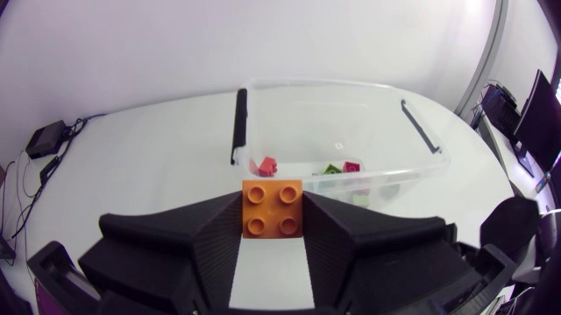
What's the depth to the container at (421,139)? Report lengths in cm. 25.2 cm
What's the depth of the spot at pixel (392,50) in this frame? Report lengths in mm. 586 mm
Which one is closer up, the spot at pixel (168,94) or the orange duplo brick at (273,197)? The orange duplo brick at (273,197)
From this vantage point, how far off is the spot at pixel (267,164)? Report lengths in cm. 35.4 cm
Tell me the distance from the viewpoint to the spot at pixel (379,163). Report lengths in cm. 37.0 cm
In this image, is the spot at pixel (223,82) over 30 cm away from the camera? Yes
